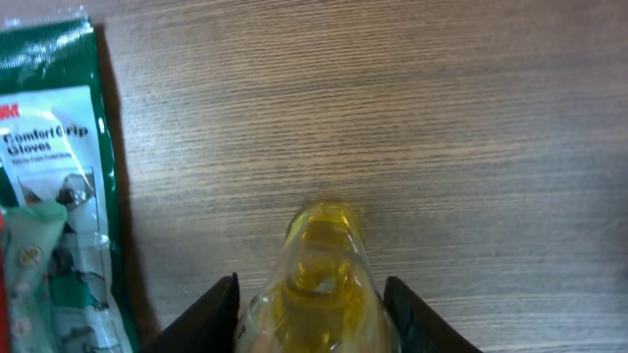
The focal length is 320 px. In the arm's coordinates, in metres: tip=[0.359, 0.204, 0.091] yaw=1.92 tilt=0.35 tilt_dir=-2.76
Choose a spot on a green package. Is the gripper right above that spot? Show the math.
Green package: at (57, 167)
Going straight down, the gripper lands at: (313, 220)
Gap right in the picture ≈ -0.151 m
Gap up in the picture ≈ 0.032 m
Picture right, in the arm's axes = (cos(yaw), sin(yaw)) = (cos(1.92), sin(1.92)) = (-0.342, 0.940)
Picture up, in the arm's axes = (-sin(yaw), cos(yaw)) = (-0.940, -0.342)
Move = gap right × picture right + gap up × picture up = -0.151 × (-0.342, 0.940) + 0.032 × (-0.940, -0.342) = (0.022, -0.153) m
New position = tip + move = (0.359, 0.204) + (0.022, -0.153) = (0.381, 0.051) m
Length of the move = √(0.022² + (-0.153)²) = 0.155 m
Lined up (within 0.02 m)? 0.155 ≥ 0.02, so no
